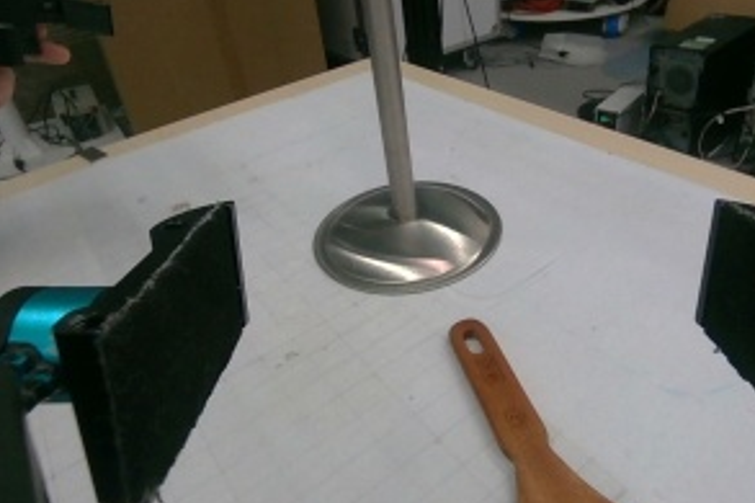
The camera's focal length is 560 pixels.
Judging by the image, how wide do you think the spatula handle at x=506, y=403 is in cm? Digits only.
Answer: 2.4
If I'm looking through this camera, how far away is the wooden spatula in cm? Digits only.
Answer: 26.8
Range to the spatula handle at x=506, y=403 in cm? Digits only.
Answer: 28.9
